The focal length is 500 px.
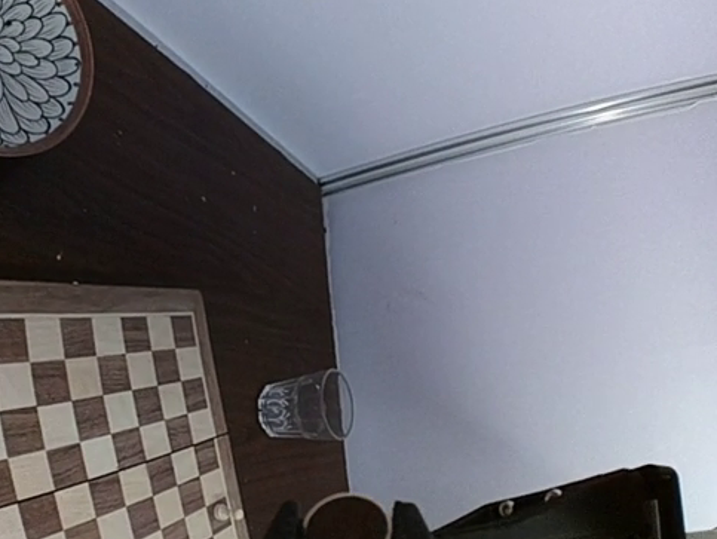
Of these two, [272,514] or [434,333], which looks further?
[434,333]

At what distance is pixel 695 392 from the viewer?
62.2 centimetres

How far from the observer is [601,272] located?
2.386 ft

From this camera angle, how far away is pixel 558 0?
21.79 inches

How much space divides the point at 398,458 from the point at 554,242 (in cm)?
43.0

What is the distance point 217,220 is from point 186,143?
0.098m

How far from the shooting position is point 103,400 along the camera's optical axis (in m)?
0.330

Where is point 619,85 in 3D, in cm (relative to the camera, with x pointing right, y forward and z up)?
(44.7, 73.6, 31.2)

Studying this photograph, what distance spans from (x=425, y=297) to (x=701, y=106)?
2.026 ft

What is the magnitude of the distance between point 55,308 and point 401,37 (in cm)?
51.9

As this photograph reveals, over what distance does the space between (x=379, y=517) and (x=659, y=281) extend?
763mm

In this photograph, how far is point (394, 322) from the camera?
2.759 feet

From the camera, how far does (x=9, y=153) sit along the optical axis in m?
0.278

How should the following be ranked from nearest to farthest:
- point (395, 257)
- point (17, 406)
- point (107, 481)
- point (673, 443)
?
1. point (17, 406)
2. point (107, 481)
3. point (673, 443)
4. point (395, 257)

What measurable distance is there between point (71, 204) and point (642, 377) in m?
0.759

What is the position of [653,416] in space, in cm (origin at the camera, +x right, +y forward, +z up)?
(44.2, 63.9, -21.9)

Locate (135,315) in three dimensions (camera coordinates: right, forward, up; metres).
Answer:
(-0.184, 0.385, -0.038)

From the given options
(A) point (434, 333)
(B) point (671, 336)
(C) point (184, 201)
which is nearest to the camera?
(C) point (184, 201)

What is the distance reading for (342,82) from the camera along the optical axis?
67.9cm

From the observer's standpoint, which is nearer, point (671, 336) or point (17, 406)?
point (17, 406)

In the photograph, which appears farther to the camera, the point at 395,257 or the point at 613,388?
the point at 395,257

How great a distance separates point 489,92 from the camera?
2.423 ft

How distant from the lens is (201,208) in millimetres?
543
